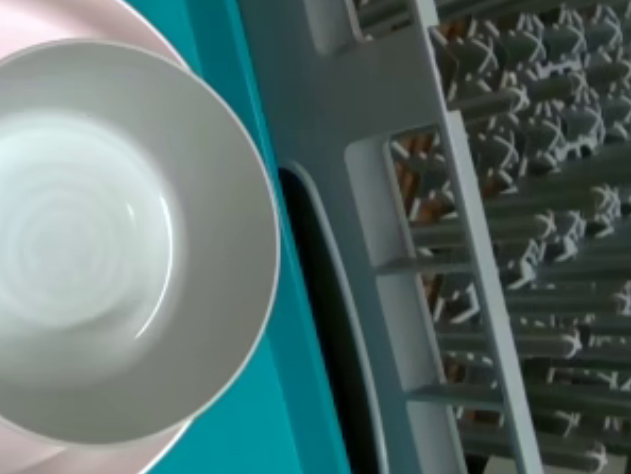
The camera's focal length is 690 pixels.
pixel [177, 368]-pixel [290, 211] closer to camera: pixel [177, 368]
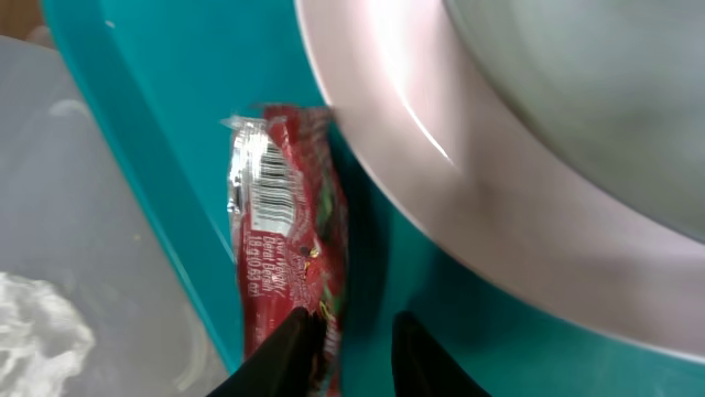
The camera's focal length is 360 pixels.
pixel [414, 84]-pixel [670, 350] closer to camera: pixel [670, 350]
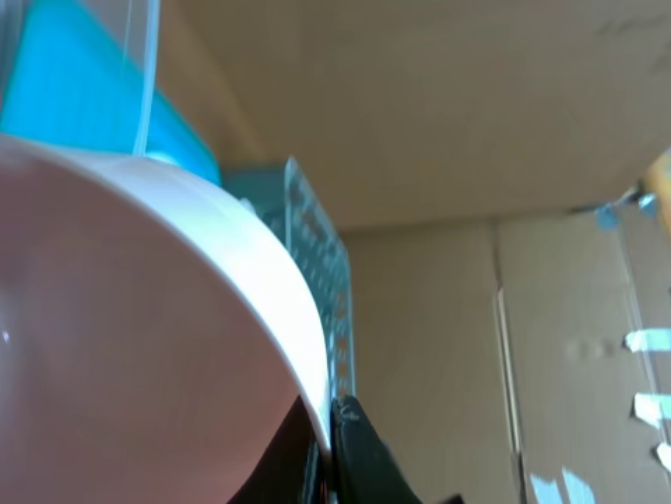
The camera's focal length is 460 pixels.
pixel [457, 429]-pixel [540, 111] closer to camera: pixel [540, 111]
